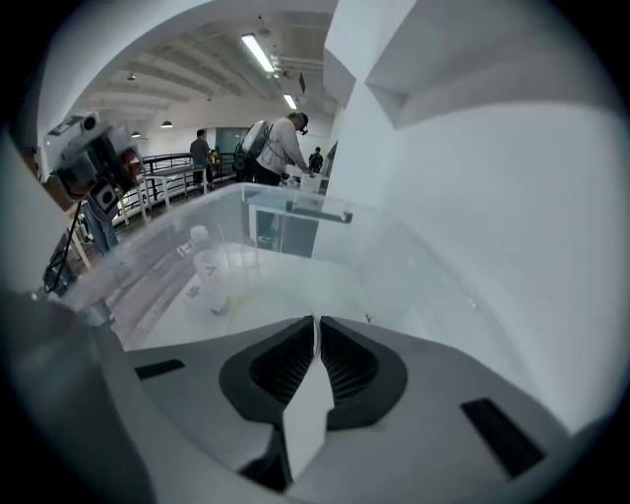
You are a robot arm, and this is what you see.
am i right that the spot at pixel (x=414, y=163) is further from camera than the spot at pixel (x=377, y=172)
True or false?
False.

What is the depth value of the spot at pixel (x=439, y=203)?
Measured from the camera, the spot at pixel (x=439, y=203) is 10.5 inches away.

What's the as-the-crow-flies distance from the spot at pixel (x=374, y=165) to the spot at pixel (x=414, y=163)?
In the real scene, the spot at pixel (x=374, y=165) and the spot at pixel (x=414, y=163) are separated by 8.1 inches, point to point.

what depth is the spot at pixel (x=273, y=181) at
The distance between the lens and the spot at pixel (x=273, y=181) is 60.9 inches.

